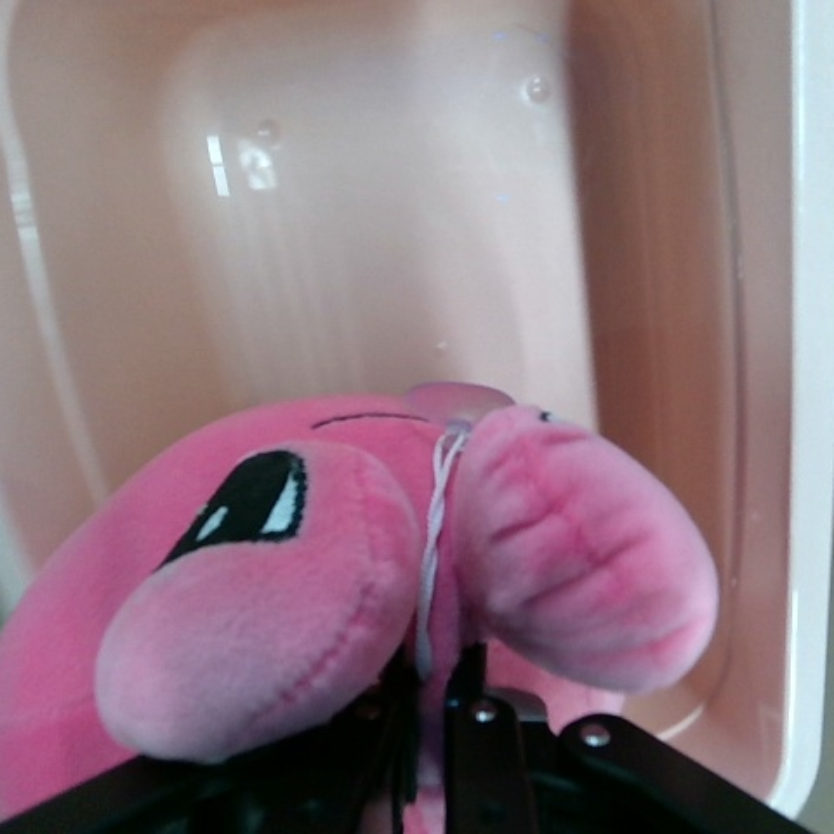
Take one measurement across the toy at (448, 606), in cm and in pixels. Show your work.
Actual size ≈ 15.3 cm
Edge pixels: (28, 591), (714, 617)
Size in the image = √((714 − 28)² + (617 − 591)²) = 686 px
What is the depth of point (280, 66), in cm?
27.1
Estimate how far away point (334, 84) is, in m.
0.273
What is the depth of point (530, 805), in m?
0.090
